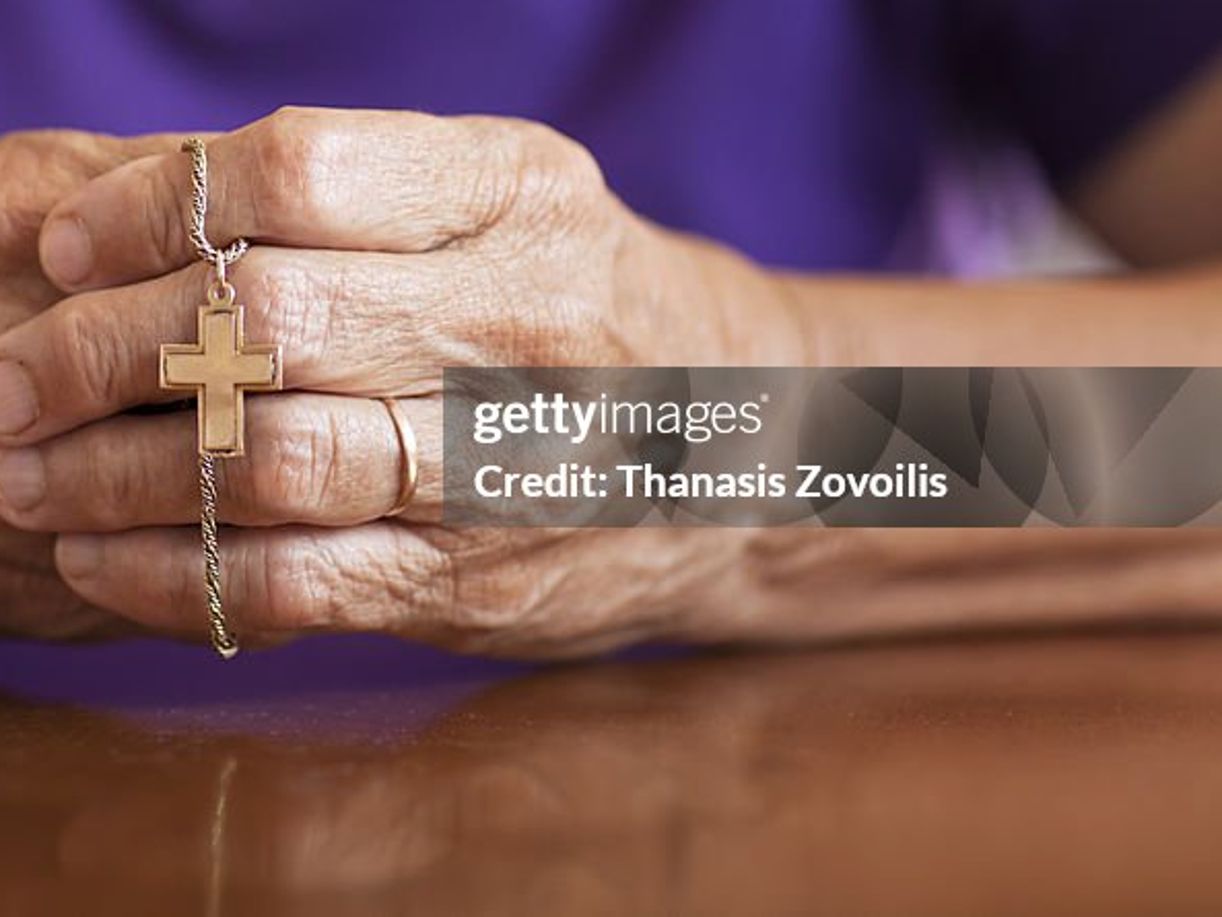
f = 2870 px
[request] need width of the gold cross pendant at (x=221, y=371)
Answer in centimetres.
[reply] 1.9 cm
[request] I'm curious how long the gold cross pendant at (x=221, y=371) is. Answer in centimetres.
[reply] 2.7 cm
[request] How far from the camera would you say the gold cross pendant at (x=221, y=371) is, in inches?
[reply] 17.6 in
